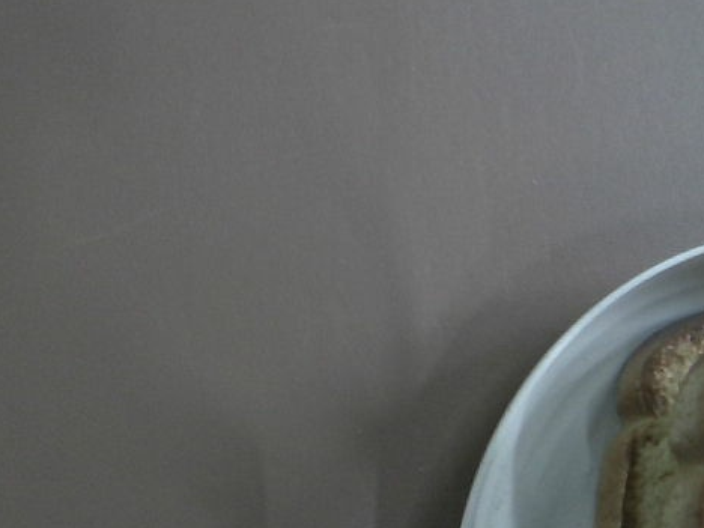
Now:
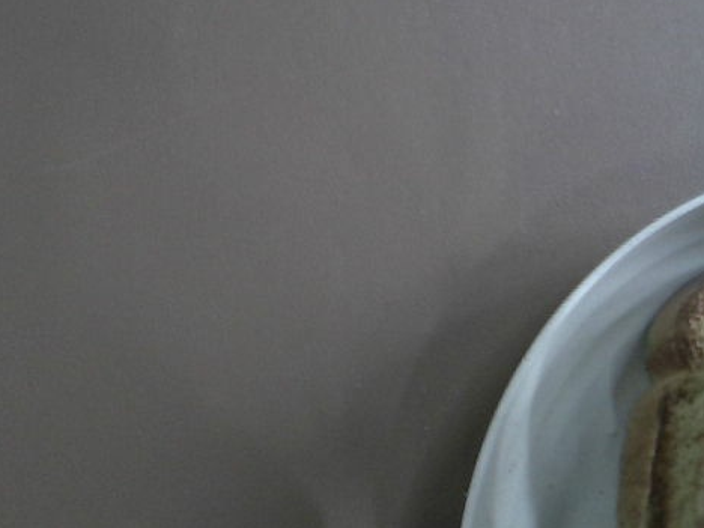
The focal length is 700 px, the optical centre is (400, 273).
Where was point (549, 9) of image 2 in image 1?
[528, 90]
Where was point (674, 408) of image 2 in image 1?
[642, 450]
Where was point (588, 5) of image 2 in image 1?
[563, 85]
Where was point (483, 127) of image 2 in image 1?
[470, 197]
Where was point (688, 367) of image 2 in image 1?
[653, 414]
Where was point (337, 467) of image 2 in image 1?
[341, 506]
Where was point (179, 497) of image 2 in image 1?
out of view
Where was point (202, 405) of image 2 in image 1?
[219, 452]
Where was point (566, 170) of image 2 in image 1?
[544, 235]
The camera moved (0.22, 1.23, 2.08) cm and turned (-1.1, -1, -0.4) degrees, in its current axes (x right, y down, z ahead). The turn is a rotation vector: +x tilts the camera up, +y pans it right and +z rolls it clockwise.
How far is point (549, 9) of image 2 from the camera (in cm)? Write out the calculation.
Same point in image 1: (528, 90)
Lens distortion: small
Corrected for the turn = (528, 90) rotated by (1.1, 1, 0.4) degrees = (543, 76)
Shift in y = 76 - 9 = 67 px
Pixels from centre = 76 - 273 = -197 px
Depth = (focal length · move down - pixels from centre · move ahead) / shift = (700 · 1.23 - (-197) · 2.08) / 67 = (861 - (-409.76)) / 67 = 1270.76 / 67 = 19.0 cm
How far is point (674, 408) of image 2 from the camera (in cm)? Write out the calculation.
Same point in image 1: (642, 450)
Lens distortion: small
Corrected for the turn = (642, 450) rotated by (1.1, 1, 0.4) degrees = (653, 439)
Shift in y = 439 - 408 = 31 px
Pixels from centre = 439 - 273 = 166 px
Depth = (focal length · move down - pixels from centre · move ahead) / shift = (700 · 1.23 - 166 · 2.08) / 31 = (861 - 345.28) / 31 = 515.72 / 31 = 16.6 cm
